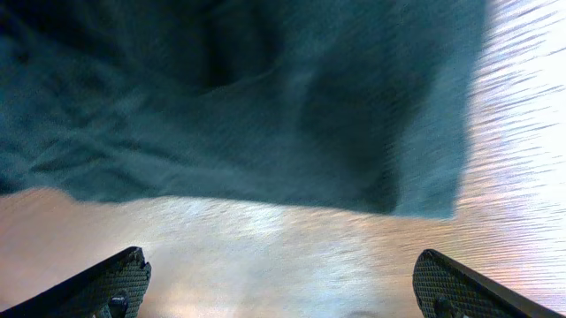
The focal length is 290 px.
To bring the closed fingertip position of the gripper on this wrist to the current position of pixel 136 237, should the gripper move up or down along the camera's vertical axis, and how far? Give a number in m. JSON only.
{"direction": "down", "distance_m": 0.025}

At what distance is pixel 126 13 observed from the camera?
0.325 ft

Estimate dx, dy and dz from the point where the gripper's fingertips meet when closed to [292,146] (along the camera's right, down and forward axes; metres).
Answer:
(0.005, -0.040, 0.020)

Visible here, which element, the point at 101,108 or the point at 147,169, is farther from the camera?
the point at 147,169

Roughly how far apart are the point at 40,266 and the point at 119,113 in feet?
1.176

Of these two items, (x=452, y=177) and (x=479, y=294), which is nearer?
(x=479, y=294)

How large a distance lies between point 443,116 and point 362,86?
0.027 meters

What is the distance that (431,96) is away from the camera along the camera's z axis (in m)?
0.086

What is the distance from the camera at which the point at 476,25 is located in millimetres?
72

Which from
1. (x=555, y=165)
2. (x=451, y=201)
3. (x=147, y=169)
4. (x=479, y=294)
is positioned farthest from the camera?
(x=147, y=169)

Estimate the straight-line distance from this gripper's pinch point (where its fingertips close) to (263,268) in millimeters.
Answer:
101

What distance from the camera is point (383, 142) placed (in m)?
0.101

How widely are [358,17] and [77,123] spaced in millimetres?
146

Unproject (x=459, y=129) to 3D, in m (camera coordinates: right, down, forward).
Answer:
(0.057, -0.009, 0.090)

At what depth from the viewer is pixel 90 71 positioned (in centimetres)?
12.2

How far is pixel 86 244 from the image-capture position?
0.849ft

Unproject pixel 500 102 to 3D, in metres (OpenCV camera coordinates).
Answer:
(0.063, -0.016, 0.082)

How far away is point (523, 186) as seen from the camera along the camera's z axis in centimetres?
9.6

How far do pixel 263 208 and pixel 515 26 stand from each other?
0.117m

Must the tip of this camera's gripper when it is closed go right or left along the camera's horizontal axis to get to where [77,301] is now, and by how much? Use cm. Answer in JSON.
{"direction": "left", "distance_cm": 4.5}

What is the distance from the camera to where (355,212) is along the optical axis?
5.04 inches

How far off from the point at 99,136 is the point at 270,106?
0.331 ft

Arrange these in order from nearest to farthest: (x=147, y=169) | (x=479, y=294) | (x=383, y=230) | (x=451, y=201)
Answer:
1. (x=479, y=294)
2. (x=451, y=201)
3. (x=383, y=230)
4. (x=147, y=169)

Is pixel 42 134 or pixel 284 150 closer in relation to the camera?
pixel 284 150

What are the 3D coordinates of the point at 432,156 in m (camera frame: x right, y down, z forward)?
(0.053, 0.000, 0.099)

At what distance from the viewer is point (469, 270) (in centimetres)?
7.5

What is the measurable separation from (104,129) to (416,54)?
143 millimetres
